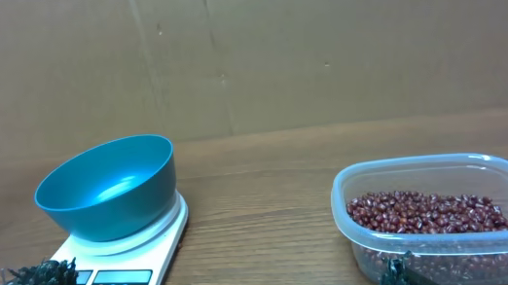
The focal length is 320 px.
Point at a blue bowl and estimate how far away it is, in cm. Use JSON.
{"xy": [100, 183], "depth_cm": 44.2}
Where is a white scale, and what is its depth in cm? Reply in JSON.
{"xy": [122, 266], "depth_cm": 34.0}
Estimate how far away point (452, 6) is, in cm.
46.8
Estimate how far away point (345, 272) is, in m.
0.300
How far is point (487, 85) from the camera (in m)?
0.509
